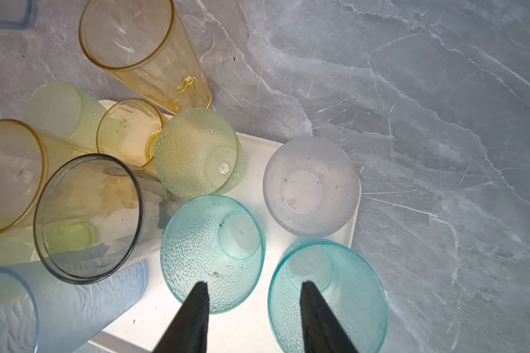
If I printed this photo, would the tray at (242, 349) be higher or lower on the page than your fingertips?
In the photo, the tray at (242, 349) appears lower than the fingertips.
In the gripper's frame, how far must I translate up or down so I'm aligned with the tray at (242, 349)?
The up/down offset of the tray at (242, 349) from the tool axis, in the gripper's frame, is 0.208 metres down.
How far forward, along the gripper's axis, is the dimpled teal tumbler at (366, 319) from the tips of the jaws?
Projected onto the approach axis, the distance from the fingertips to the dimpled teal tumbler at (366, 319) comes to 0.033 metres.
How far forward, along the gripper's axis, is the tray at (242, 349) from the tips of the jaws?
Projected onto the approach axis, the distance from the fingertips to the tray at (242, 349) comes to 0.083 metres.
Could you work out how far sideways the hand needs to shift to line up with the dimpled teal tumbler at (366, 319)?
With respect to the gripper tips, the lateral displacement of the dimpled teal tumbler at (366, 319) is 0.074 metres to the right.
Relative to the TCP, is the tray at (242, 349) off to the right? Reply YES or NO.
NO
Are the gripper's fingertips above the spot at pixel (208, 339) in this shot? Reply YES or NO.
YES.
